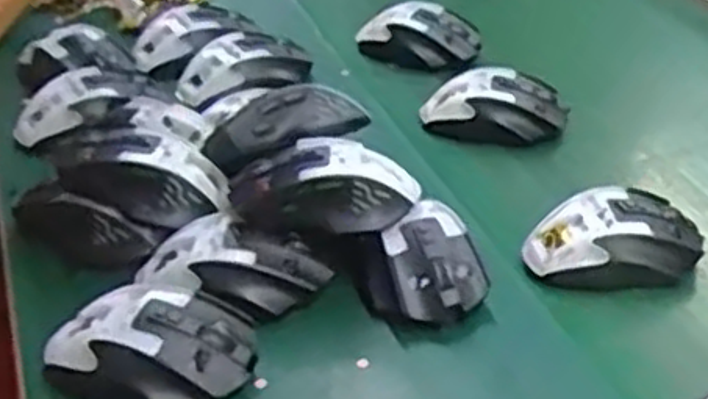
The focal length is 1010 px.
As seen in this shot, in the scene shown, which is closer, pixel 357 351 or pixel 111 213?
pixel 357 351

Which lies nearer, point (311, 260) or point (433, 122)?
point (311, 260)

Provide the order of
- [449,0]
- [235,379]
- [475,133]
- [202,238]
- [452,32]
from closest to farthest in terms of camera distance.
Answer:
[235,379] < [202,238] < [475,133] < [452,32] < [449,0]

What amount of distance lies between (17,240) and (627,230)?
1.320ft

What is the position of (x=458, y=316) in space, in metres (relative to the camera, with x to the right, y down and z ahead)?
(0.062, 0.070, 0.602)

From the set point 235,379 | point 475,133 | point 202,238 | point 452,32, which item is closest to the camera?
point 235,379

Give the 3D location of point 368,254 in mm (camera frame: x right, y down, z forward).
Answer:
(9, 33, 616)

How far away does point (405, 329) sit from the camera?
1.977 feet

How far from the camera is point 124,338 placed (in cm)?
56.5

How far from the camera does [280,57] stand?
85.4 cm

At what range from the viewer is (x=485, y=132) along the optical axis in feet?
2.575

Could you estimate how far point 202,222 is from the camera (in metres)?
0.645

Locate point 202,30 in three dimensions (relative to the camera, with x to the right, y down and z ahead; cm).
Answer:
(-13.2, -14.8, 89.7)

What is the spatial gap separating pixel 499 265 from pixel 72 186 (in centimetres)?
28.2

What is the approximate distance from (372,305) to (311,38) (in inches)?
14.55

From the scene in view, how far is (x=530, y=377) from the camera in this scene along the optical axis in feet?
1.863

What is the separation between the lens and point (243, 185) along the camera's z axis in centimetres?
64.4

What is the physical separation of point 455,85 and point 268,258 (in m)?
0.268

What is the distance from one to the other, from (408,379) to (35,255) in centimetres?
27.0

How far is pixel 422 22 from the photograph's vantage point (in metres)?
0.901

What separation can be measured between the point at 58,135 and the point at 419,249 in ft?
1.031

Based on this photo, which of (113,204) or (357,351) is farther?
(113,204)

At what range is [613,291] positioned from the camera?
640 millimetres
